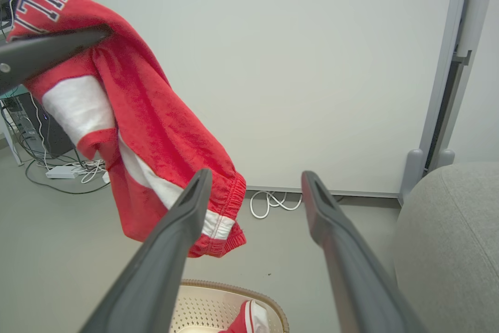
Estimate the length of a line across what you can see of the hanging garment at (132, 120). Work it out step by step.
Physical size ≈ 7.0 cm
Edges: (83, 154), (175, 93)
Size in pixels = √((175 - 83)² + (154 - 93)²) = 110 px
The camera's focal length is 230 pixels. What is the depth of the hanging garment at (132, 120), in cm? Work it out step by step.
Depth = focal length × physical size / size in pixels = 230 × 7.0 / 110 = 14.6 cm
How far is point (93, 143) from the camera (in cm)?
13.5
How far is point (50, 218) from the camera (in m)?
0.93
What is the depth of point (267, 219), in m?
0.79
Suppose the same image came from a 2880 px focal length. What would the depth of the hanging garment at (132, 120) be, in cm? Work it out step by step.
Depth = focal length × physical size / size in pixels = 2880 × 7.0 / 110 = 183.3 cm
